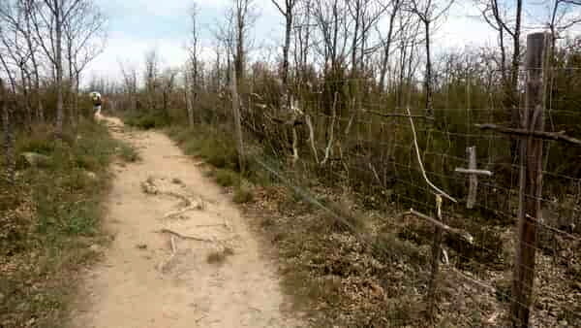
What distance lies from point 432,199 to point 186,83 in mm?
10824

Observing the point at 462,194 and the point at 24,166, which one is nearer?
the point at 462,194

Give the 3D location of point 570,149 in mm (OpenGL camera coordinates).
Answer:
(3173, 159, -4074)

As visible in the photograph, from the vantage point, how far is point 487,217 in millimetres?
4273

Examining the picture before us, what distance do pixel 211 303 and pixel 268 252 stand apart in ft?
3.25

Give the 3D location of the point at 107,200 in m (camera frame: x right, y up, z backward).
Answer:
(-2.47, -0.49, -4.85)

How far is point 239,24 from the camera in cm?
1168

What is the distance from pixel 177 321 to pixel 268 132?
152 inches

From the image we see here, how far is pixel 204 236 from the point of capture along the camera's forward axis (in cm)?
397

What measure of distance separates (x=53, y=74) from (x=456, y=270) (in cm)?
1007

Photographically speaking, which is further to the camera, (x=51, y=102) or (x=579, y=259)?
(x=51, y=102)

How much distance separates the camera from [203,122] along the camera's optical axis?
10430mm

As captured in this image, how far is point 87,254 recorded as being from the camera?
334 centimetres

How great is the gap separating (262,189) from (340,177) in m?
1.33

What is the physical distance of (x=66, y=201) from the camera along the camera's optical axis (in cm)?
435

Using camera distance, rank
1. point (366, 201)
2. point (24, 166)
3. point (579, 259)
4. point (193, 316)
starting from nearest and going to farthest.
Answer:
point (193, 316)
point (579, 259)
point (366, 201)
point (24, 166)

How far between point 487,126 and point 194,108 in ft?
37.7

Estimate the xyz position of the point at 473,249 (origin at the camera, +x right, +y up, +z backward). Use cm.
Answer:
(179, -84, -353)

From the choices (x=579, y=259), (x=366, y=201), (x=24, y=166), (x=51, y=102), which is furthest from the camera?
(x=51, y=102)

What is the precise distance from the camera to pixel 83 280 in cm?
301

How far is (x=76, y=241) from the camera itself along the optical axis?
354 cm

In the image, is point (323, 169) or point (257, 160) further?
point (257, 160)

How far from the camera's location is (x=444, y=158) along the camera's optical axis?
14.1 feet
